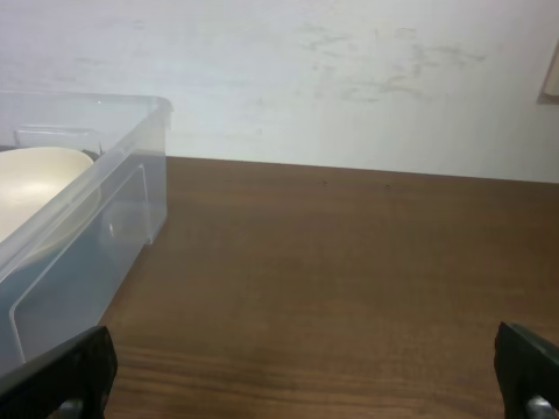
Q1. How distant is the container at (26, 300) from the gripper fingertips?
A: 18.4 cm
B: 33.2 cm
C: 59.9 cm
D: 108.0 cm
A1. A

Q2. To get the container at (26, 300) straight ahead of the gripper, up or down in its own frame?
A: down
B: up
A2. A

